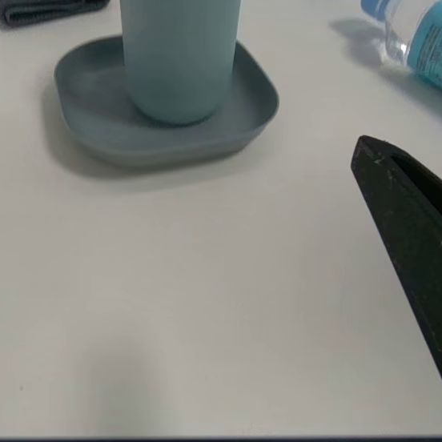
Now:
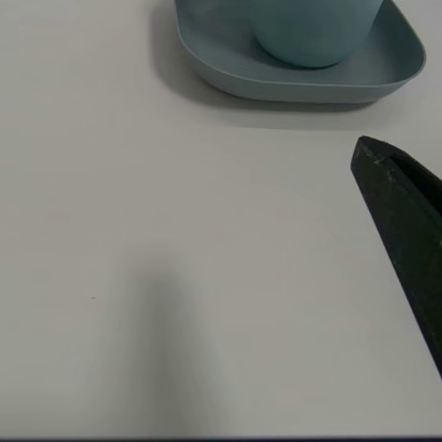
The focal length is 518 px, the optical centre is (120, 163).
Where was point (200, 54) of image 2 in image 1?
[88, 130]
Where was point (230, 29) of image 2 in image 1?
[112, 99]
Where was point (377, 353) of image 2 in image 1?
[270, 382]
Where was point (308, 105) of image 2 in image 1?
[189, 159]
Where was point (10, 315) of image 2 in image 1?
out of view
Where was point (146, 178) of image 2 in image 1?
[53, 261]
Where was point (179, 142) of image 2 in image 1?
[79, 220]
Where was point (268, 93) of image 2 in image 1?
[150, 158]
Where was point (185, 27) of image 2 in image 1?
[71, 106]
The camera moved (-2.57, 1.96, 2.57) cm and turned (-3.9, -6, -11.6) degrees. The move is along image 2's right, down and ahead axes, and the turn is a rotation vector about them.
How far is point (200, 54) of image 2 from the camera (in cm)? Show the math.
In image 1: (88, 130)
Lens distortion: small
With the camera's turn undone = (88, 130) rotated by (3.9, 6, 11.6) degrees = (153, 94)
Disparity in x = 153 - 200 = -47 px
Pixels from centre = 153 - 120 = 33 px
Depth = (focal length * move right - pixels from centre * move ahead) / disparity = (518 * (-2.57) - 33 * 2.57) / (-47) = (-1331.26 - 84.81) / (-47) = -1416.07 / (-47) = 30.1 cm
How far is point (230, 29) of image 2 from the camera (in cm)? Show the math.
In image 1: (112, 99)
Lens distortion: small
With the camera's turn undone = (112, 99) rotated by (3.9, 6, 11.6) degrees = (183, 68)
Disparity in x = 183 - 230 = -47 px
Pixels from centre = 183 - 120 = 63 px
Depth = (focal length * move right - pixels from centre * move ahead) / disparity = (518 * (-2.57) - 63 * 2.57) / (-47) = (-1331.26 - 161.91) / (-47) = -1493.17 / (-47) = 31.8 cm
